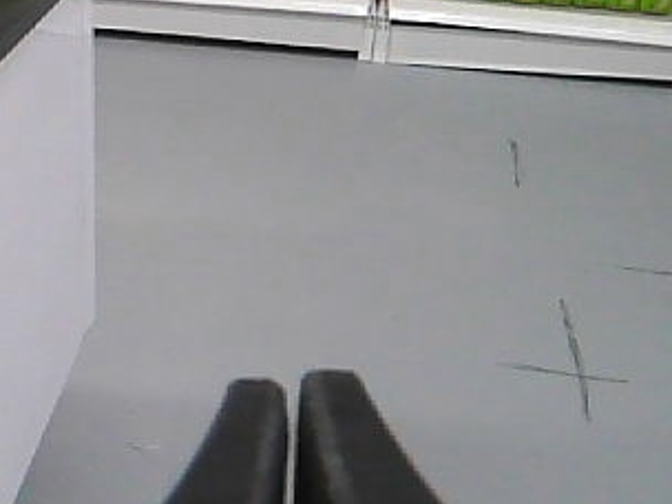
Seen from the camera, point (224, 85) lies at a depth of 2939 millimetres.
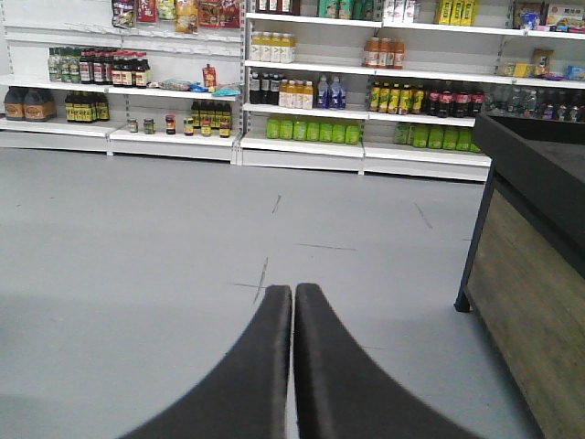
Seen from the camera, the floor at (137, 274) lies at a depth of 1867 millimetres.
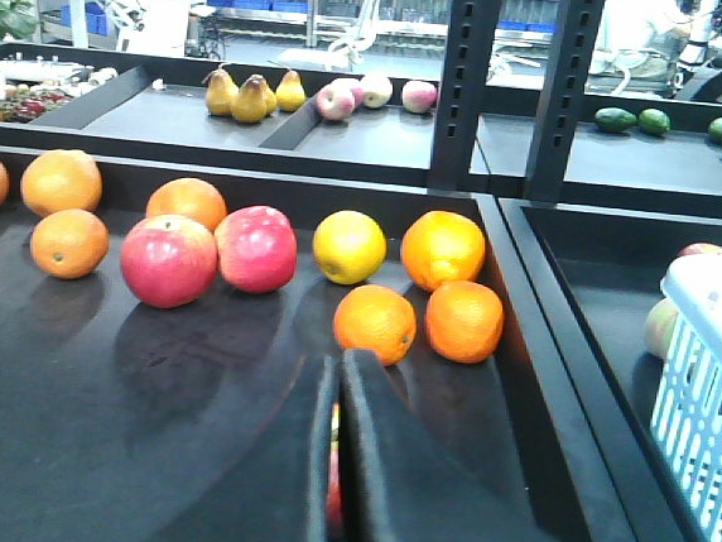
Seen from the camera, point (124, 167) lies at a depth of 833 millimetres.
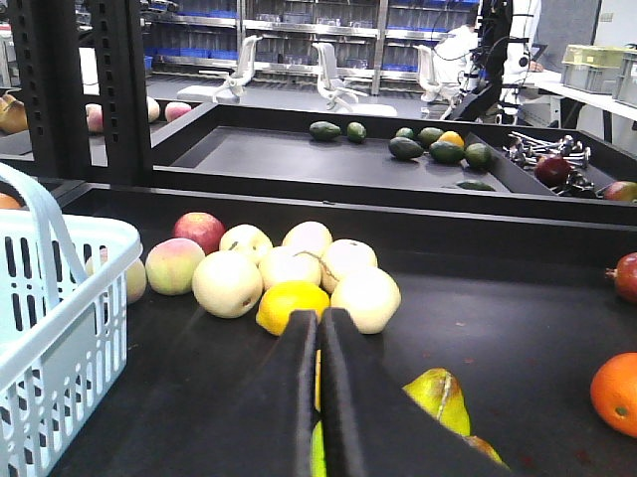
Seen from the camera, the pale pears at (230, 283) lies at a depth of 589 millimetres.
